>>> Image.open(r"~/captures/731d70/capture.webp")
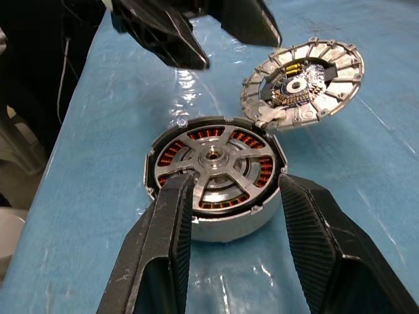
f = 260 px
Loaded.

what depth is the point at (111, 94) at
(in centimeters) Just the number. 30.4
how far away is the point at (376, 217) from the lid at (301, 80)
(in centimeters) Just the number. 11.0
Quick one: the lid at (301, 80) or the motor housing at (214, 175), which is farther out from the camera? lid
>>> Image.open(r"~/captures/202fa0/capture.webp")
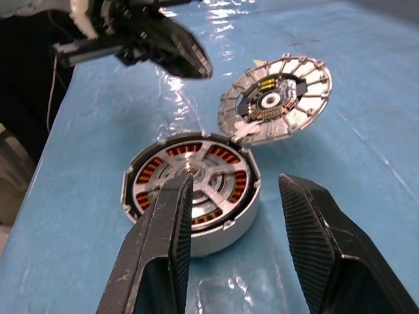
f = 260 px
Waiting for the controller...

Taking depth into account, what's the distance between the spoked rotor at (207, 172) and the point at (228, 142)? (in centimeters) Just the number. 3.5
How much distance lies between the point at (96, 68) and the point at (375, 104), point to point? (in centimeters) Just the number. 37.6
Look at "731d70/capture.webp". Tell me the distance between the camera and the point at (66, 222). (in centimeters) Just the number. 18.6
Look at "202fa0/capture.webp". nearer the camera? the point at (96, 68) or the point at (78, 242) point at (78, 242)
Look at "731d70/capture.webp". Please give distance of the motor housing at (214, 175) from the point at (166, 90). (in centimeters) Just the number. 17.2
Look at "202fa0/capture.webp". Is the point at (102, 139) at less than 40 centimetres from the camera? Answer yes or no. yes
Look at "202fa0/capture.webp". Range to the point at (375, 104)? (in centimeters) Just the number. 26.7
